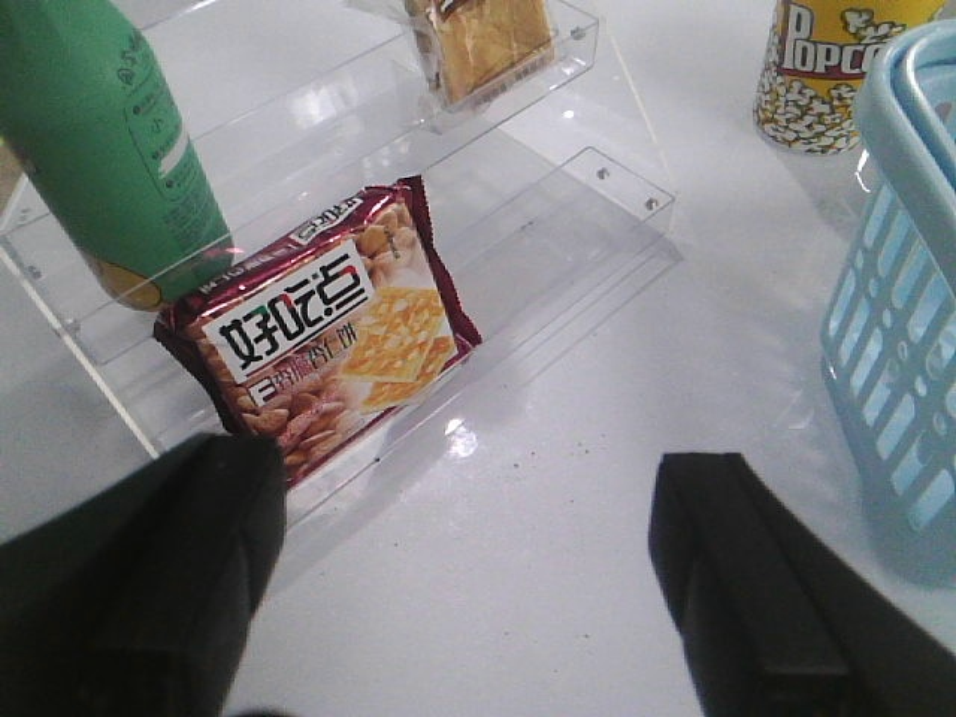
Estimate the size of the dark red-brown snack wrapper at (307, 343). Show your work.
True size: about 13.4 cm
Edge pixels: (216, 406), (436, 257)
Size in pixels = sqrt((436 - 216)^2 + (406 - 257)^2) = 266 px
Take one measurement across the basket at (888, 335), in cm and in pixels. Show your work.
True size: about 24.6 cm
Edge pixels: (888, 45), (888, 557)
Size in pixels = 557 - 45 = 512 px
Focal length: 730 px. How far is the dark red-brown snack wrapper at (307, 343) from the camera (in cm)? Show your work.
Depth = focal length * true size / size in pixels = 730 * 13.4 / 266 = 36.8 cm
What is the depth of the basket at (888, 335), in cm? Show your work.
Depth = focal length * true size / size in pixels = 730 * 24.6 / 512 = 35.1 cm
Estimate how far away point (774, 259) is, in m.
0.494
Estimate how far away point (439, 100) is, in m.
0.419
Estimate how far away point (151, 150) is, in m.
0.298
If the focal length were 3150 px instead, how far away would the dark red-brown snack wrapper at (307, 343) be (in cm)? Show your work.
Depth = focal length * true size / size in pixels = 3150 * 13.4 / 266 = 158.7 cm
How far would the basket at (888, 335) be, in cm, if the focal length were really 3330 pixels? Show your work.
Depth = focal length * true size / size in pixels = 3330 * 24.6 / 512 = 160.0 cm
